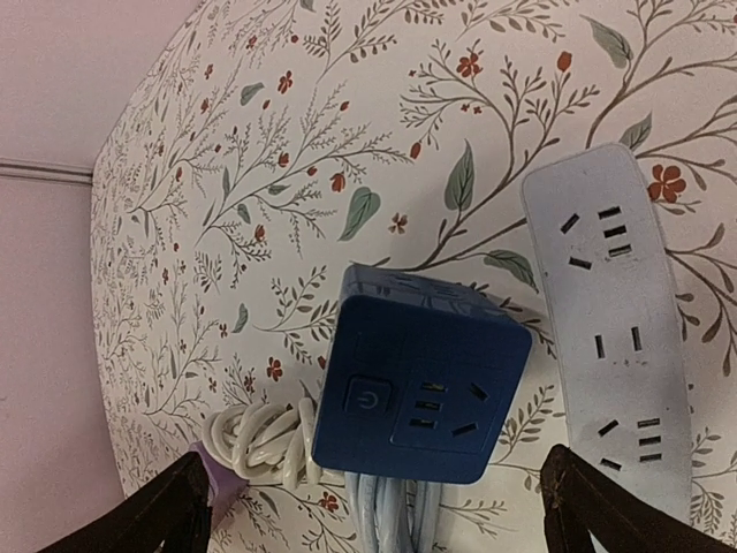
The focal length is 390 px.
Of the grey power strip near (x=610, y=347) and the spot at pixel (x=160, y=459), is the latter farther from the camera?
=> yes
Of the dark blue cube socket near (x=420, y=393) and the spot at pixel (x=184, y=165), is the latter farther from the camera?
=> yes
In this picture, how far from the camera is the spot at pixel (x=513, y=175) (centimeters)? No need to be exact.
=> 16 centimeters
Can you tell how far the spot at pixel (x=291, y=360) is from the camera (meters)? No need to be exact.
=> 0.24 meters
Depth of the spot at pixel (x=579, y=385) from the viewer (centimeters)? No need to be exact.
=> 11 centimeters
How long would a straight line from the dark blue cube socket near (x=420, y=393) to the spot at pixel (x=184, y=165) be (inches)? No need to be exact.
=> 13 inches
